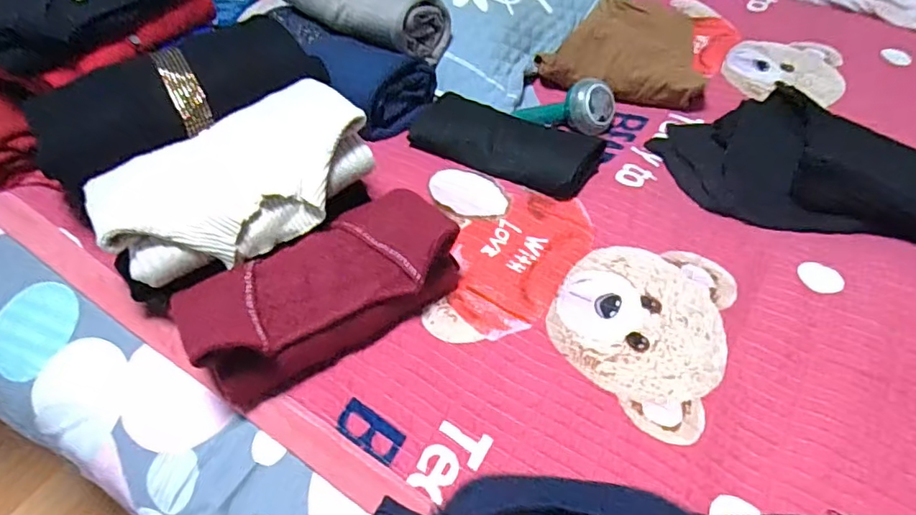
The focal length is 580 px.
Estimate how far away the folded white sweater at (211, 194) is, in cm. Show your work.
Endpoints: (97, 245), (366, 120)
Actual size: about 29.6 cm
Size in pixels = sqrt((366 - 97)^2 + (245 - 120)^2) = 297 px
Depth = focal length * actual size / size in pixels = 580 * 29.6 / 297 = 57.8 cm
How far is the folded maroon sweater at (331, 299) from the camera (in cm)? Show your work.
Endpoints: (189, 361), (459, 232)
Actual size: about 28.6 cm
Size in pixels = sqrt((459 - 189)^2 + (361 - 232)^2) = 299 px
Depth = focal length * actual size / size in pixels = 580 * 28.6 / 299 = 55.5 cm
